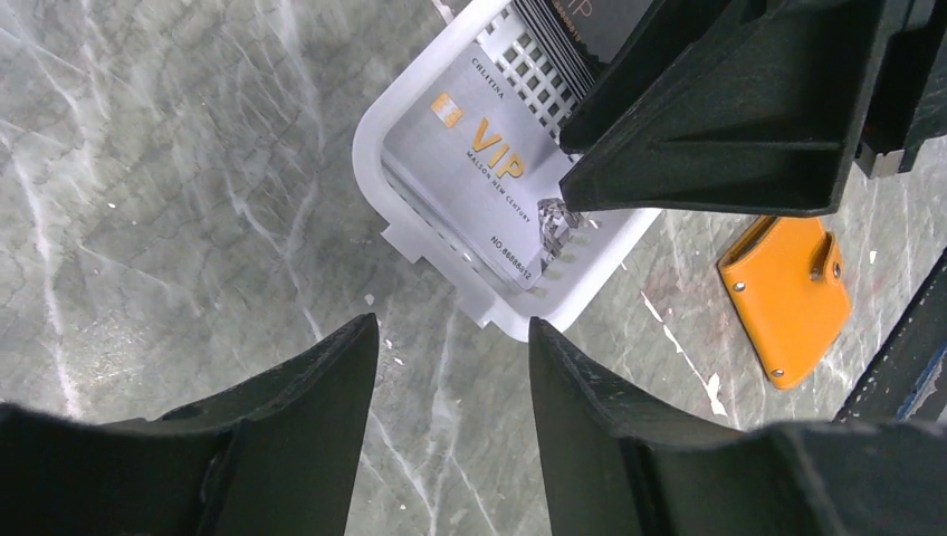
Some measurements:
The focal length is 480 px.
- 2 centimeters forward along the gripper axis — would that still leave it short of the white basket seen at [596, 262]?
Options: Yes | No
- Yes
- Quick one: fingertip distance to the card holder seen at [781, 267]?
Options: 10 centimeters | 15 centimeters | 23 centimeters
- 23 centimeters
- The white basket - right of the hand or not?
Options: Yes | No
- Yes
